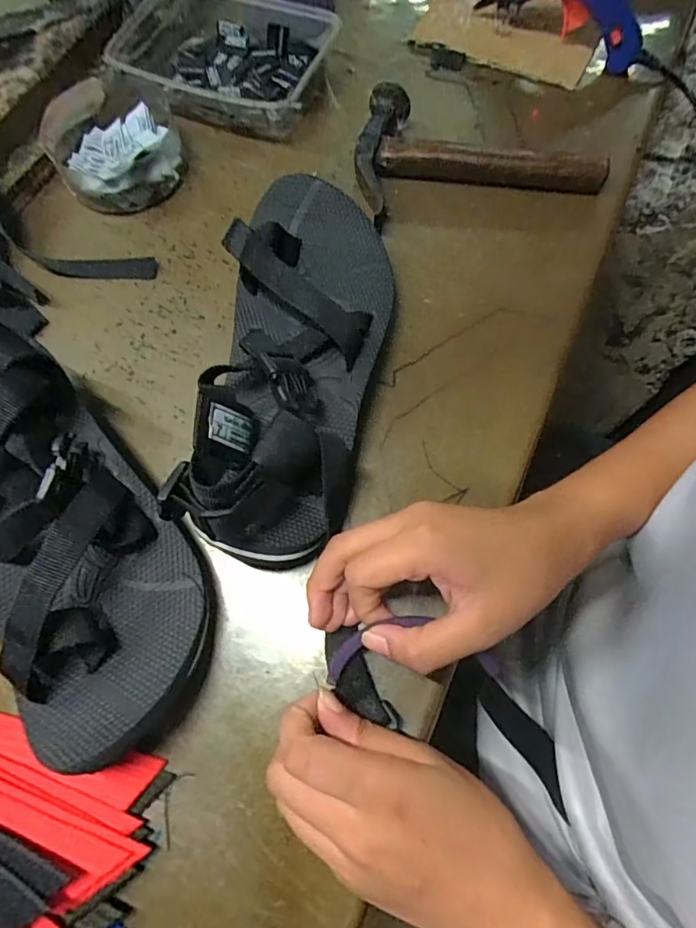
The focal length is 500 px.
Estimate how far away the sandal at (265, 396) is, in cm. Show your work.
Edge pixels: (332, 184), (240, 561)
Physical size ≈ 23.6 cm
Apparent size = √((332 − 240)² + (561 − 184)²) = 388 px
Depth = focal length × physical size ÷ apparent size = 500 × 23.6 ÷ 388 = 30.4 cm
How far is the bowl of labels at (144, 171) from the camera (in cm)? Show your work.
Edge pixels: (40, 142), (182, 142)
Physical size ≈ 11.1 cm
Apparent size = 182 − 40 = 142 px
Depth = focal length × physical size ÷ apparent size = 500 × 11.1 ÷ 142 = 39.1 cm
